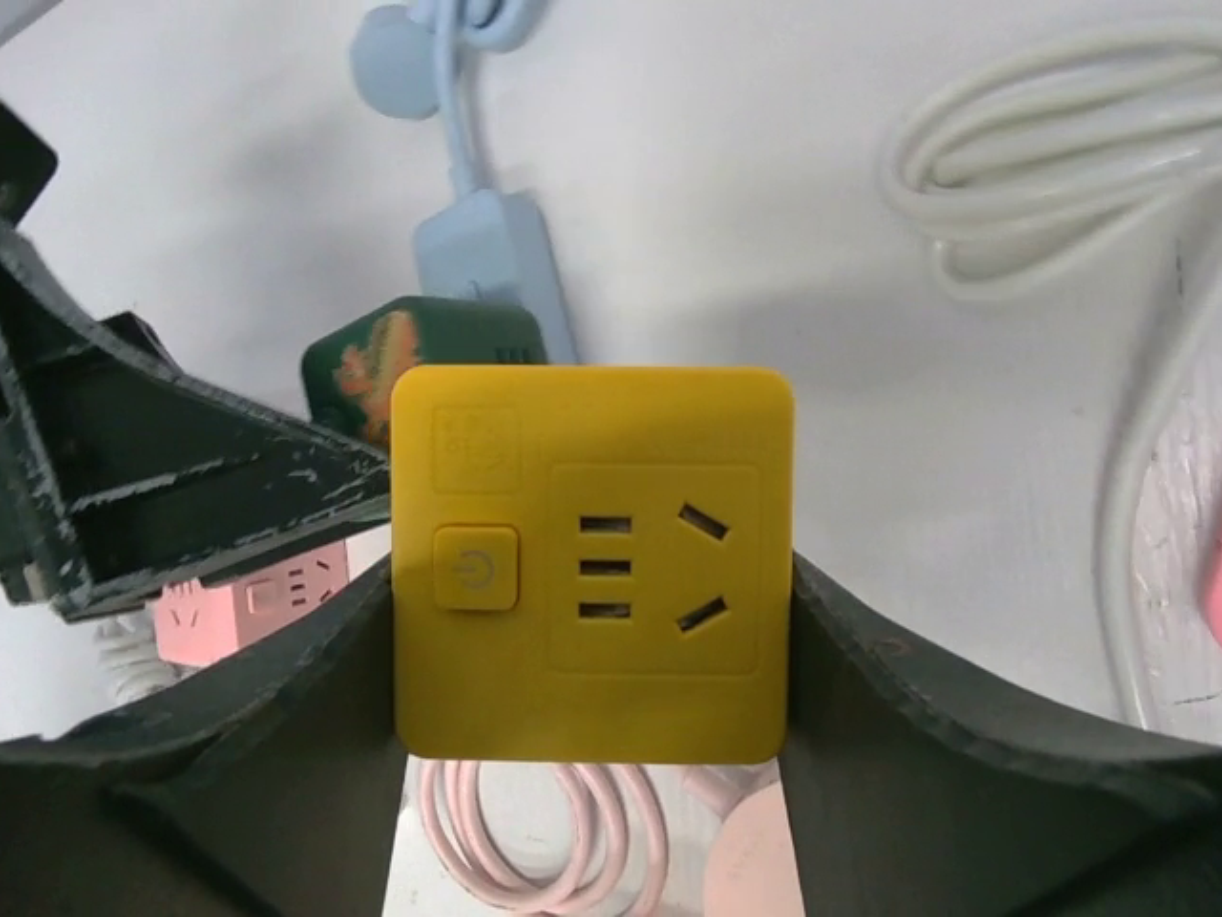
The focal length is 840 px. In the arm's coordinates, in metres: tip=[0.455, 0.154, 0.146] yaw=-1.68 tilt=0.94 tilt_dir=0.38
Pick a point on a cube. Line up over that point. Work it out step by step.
Cube: pixel (590, 554)
Where the gripper would land: (593, 553)
Gap right in the image ≈ 0.017 m
Gap up in the image ≈ 0.007 m
Image right, in the arm's axes = (cos(yaw), sin(yaw)) = (cos(-1.68), sin(-1.68)) = (-0.109, -0.994)
Image up, in the arm's axes = (-sin(yaw), cos(yaw)) = (0.994, -0.109)
Move = gap right × image right + gap up × image up = 0.017 × (-0.109, -0.994) + 0.007 × (0.994, -0.109) = (0.005, -0.018) m
Goal = tip + move = (0.455, 0.154) + (0.005, -0.018) = (0.460, 0.136) m
Length of the move = √(0.005² + (-0.018)²) = 0.019 m
Already lined up (within 0.02 m)? 0.019 < 0.02, so yes
